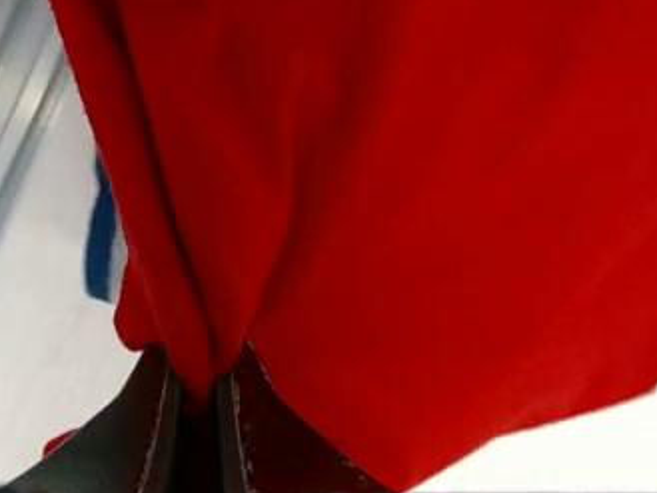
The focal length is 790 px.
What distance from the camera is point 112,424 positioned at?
9.3 centimetres

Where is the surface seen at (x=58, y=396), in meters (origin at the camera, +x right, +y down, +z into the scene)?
(-0.129, 0.072, 0.360)

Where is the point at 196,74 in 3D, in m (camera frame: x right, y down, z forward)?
(-0.023, -0.030, 0.135)

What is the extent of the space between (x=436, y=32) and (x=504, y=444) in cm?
23.5

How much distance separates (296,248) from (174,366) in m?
0.056

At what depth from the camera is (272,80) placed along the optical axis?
150 mm

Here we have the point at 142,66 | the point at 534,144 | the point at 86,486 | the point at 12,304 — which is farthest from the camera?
the point at 12,304

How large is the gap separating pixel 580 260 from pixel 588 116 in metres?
0.042

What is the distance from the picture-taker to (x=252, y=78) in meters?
0.146

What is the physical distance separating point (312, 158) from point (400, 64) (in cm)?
3.1

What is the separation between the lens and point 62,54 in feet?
1.137

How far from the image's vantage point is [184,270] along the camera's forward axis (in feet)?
0.421

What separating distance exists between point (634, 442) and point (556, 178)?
0.202 metres

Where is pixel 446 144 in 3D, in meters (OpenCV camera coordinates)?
(0.028, -0.025, 0.197)

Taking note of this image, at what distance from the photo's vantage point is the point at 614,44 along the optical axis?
0.210 meters

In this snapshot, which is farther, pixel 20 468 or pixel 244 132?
pixel 20 468

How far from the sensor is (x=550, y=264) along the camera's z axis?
0.744 ft

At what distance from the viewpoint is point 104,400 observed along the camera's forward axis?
14.24 inches

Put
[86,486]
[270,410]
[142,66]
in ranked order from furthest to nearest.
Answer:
[142,66], [270,410], [86,486]

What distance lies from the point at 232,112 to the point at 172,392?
56mm

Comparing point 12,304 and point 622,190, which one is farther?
point 12,304

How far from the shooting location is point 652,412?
1.213ft

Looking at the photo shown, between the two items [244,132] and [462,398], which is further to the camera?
[462,398]
